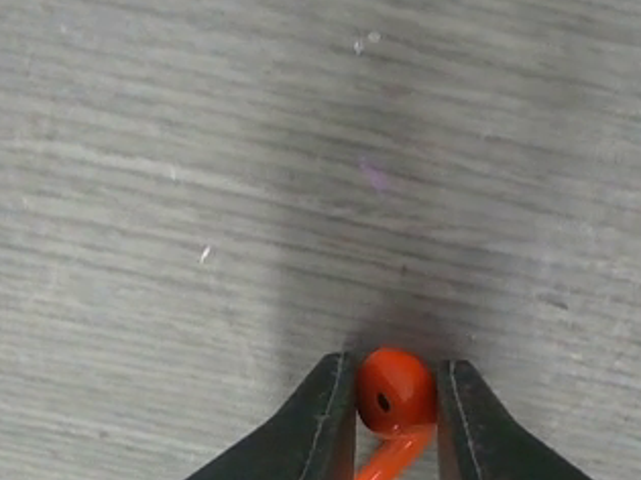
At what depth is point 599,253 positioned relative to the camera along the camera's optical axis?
14.0 centimetres

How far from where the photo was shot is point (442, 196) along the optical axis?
14.2 cm

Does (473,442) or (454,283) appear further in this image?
(454,283)

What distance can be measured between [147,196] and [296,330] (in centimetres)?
3.6

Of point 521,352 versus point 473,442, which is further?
point 521,352

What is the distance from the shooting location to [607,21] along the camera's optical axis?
0.430 feet

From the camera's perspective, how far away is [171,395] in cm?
15.7

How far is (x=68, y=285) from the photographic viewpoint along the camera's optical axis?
15.4 cm

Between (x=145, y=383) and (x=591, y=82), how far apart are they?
0.326 feet

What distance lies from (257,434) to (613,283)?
0.074 meters

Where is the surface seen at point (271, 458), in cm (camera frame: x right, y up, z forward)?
(-0.6, -2.6, 9.5)

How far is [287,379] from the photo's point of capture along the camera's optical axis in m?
0.153

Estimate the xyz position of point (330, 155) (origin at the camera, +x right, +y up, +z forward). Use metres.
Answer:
(0.002, 0.015, 0.142)

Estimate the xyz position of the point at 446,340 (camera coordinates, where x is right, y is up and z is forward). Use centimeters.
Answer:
(2.4, -1.9, 14.8)

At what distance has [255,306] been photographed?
15.1 cm

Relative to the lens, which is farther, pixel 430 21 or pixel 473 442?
pixel 430 21

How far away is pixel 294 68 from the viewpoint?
0.140 meters

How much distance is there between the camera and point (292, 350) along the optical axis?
15.2cm

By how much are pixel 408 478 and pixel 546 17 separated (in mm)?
90

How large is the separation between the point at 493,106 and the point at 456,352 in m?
0.046
